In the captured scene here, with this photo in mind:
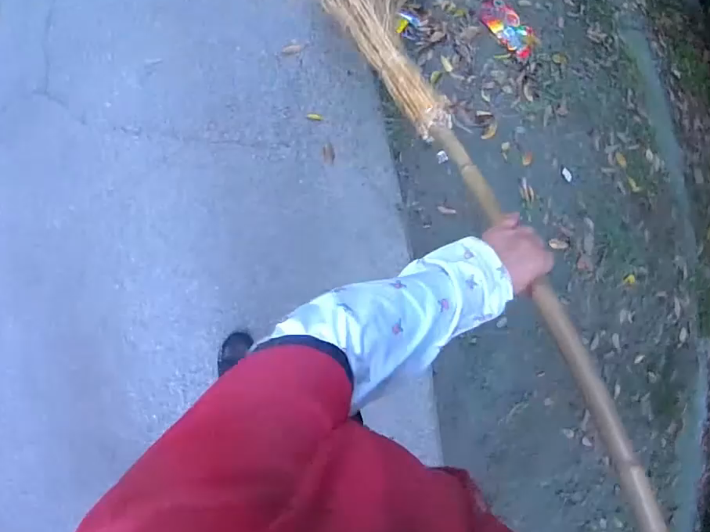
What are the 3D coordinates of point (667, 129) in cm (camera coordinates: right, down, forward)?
(132.6, -53.8, 164.7)

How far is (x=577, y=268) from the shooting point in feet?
4.941

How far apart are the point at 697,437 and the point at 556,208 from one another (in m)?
1.164

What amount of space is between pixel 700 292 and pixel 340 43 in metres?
1.700

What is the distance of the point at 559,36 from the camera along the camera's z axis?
5.203ft

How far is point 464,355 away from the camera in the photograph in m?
1.455

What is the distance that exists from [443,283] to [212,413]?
257 millimetres

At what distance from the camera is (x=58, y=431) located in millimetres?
1186

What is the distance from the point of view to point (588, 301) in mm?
1492

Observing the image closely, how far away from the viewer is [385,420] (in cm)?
127.3

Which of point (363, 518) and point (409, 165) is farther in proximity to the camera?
point (409, 165)

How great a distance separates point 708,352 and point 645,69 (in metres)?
1.192

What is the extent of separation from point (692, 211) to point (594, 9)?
3.026 feet

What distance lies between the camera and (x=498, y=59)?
1514 mm

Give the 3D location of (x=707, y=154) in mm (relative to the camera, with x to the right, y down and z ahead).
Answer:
(1591, -461, 1682)

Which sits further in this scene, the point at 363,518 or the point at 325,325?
the point at 325,325

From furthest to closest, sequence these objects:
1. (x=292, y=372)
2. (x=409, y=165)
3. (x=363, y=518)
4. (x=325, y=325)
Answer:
(x=409, y=165) > (x=325, y=325) > (x=292, y=372) > (x=363, y=518)

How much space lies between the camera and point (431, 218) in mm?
1471

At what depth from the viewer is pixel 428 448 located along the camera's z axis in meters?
1.416

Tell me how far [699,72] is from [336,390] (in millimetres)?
2333

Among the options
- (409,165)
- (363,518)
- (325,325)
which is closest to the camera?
(363,518)

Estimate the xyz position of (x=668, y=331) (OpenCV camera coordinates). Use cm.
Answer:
(124.2, 26.6, 159.2)
